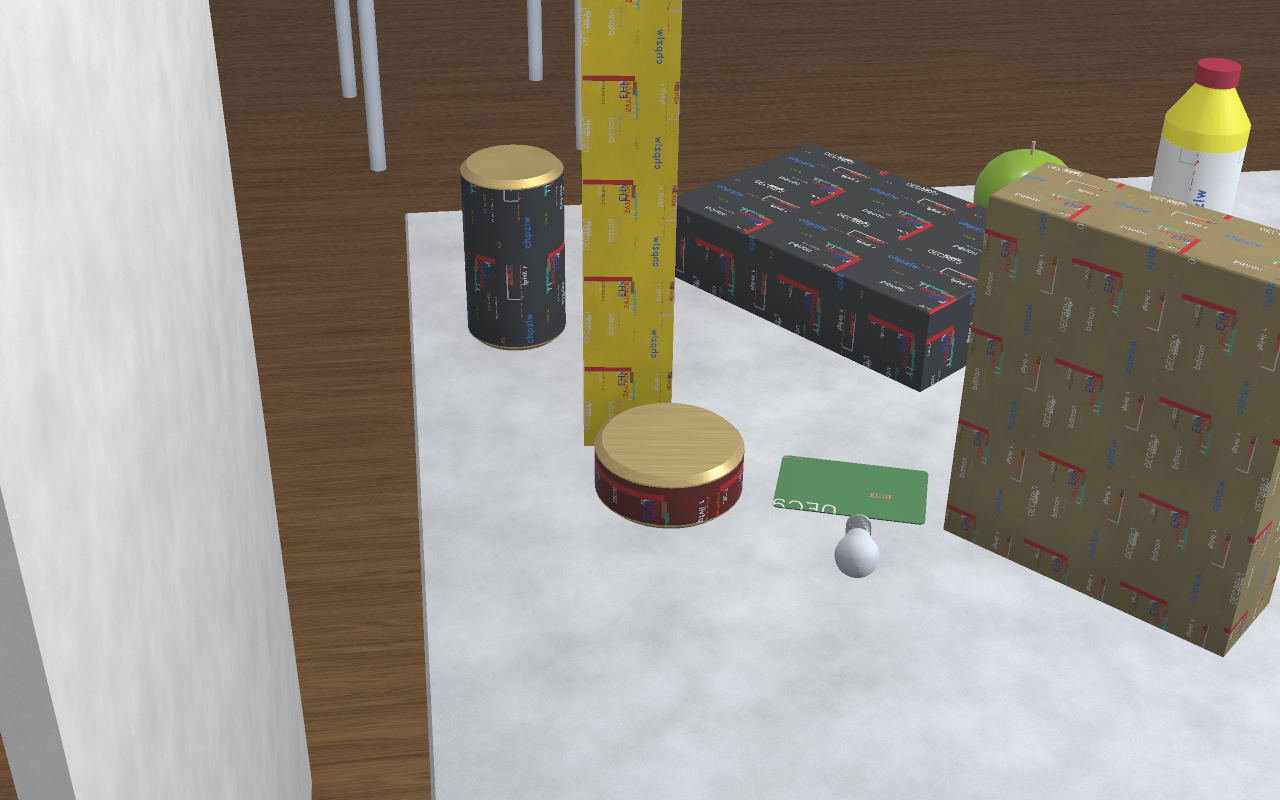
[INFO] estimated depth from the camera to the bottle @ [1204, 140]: 113.4 centimeters.
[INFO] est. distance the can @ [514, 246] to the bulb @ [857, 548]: 31.4 centimeters.
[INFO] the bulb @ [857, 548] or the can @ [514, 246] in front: The bulb.
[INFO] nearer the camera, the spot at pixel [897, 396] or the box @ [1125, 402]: The box @ [1125, 402].
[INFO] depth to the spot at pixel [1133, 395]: 76.3 centimeters.
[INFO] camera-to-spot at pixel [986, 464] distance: 83.9 centimeters.
